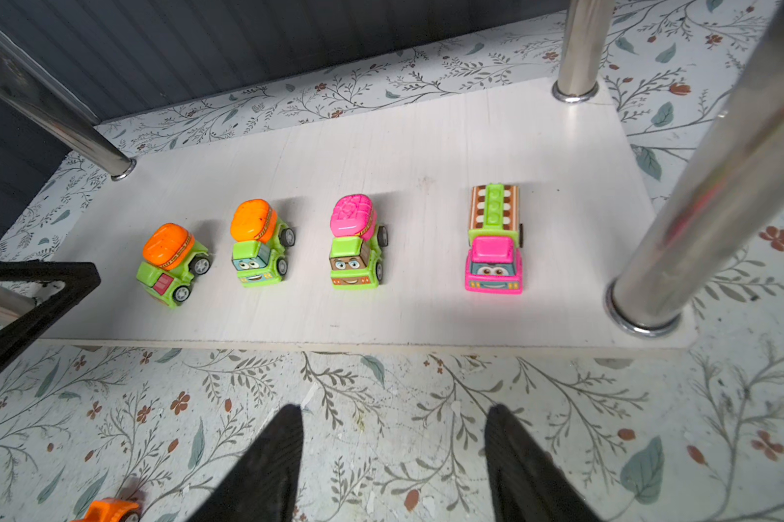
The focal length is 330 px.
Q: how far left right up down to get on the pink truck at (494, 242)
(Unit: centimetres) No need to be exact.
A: right by 5 centimeters, up by 1 centimeter
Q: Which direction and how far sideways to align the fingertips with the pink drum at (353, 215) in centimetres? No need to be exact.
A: left by 2 centimeters
